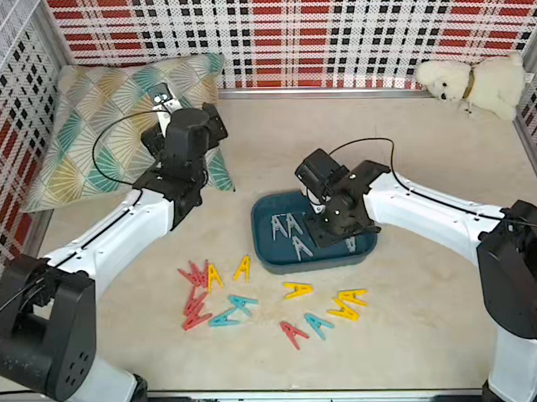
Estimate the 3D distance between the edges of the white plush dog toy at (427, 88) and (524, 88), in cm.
23.0
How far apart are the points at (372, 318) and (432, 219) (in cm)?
39.1
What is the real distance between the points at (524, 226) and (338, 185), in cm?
24.0
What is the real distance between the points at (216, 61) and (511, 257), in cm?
87.0
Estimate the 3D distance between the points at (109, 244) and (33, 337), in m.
0.113
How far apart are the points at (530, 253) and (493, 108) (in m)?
0.714
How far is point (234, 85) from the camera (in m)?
1.295
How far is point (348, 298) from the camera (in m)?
0.881
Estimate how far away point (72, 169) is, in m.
0.923
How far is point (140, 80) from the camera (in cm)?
103.3
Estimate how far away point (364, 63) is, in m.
1.249
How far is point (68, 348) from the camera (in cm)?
43.3
